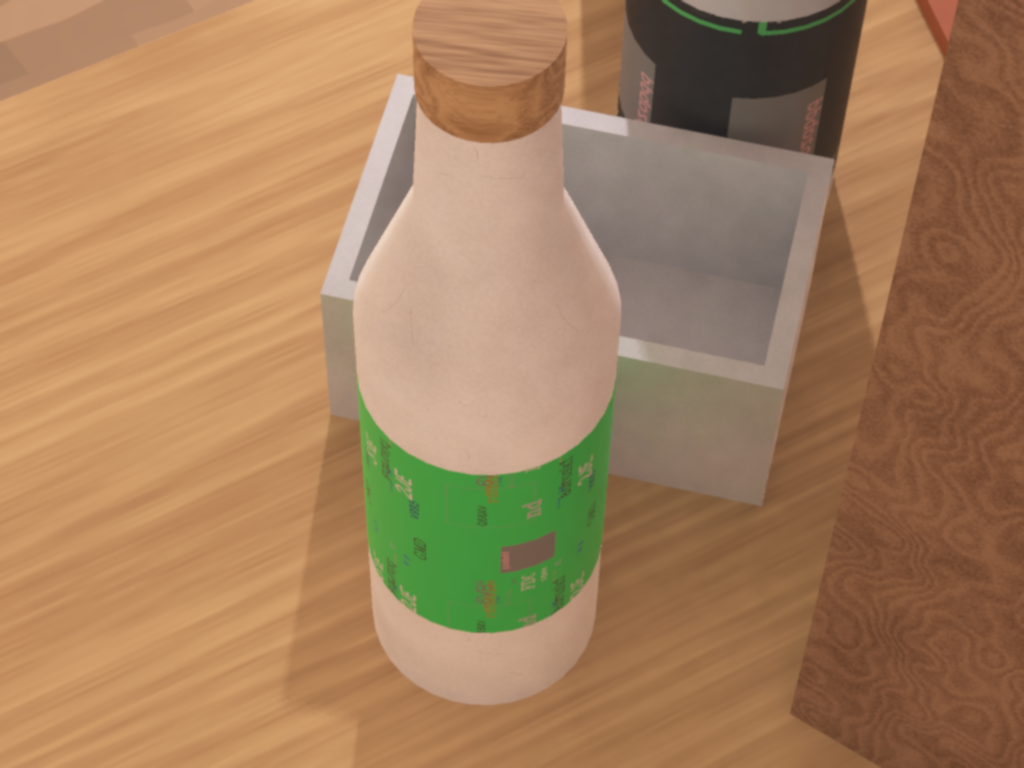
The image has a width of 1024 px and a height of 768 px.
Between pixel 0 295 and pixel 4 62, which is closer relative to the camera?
pixel 0 295

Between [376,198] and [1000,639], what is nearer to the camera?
[1000,639]

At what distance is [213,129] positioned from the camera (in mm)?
769

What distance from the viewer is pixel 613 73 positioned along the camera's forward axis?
78.4cm

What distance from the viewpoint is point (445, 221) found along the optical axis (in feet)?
1.696

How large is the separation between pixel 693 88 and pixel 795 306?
6.9cm

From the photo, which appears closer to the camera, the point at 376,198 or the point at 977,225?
the point at 977,225

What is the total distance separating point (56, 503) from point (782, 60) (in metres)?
0.232

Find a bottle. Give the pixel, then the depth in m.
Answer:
(486, 370), 0.540 m

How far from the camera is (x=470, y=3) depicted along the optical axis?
490 millimetres

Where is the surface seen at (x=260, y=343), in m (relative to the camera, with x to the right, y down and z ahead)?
(-0.072, -0.012, 0.725)

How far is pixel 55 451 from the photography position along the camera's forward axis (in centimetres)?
70.4

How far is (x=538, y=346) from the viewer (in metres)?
0.539

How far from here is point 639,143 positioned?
2.283 ft

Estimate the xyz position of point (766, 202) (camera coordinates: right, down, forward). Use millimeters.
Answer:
(71, -51, 704)

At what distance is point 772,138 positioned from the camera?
27.55 inches

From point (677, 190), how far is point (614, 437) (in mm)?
75

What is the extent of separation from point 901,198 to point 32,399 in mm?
264
